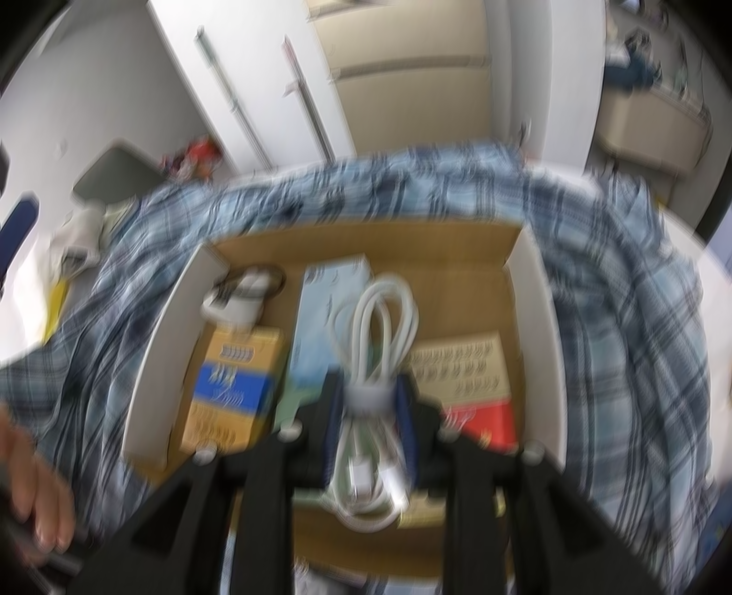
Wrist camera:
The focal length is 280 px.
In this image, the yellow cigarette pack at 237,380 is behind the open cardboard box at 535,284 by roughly 0.9 inches.
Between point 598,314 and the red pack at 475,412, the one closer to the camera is the red pack at 475,412.
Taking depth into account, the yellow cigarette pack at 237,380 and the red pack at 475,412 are 5.2 inches apart.
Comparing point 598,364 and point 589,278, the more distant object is point 589,278.
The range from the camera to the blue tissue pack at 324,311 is 6.1 inches.
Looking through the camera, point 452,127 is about 31.7 inches away.
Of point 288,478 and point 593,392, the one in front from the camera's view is point 288,478.
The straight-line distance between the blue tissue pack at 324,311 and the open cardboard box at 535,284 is 4.6 inches.
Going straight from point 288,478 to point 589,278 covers 8.0 inches.
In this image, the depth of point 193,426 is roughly 5.5 inches.
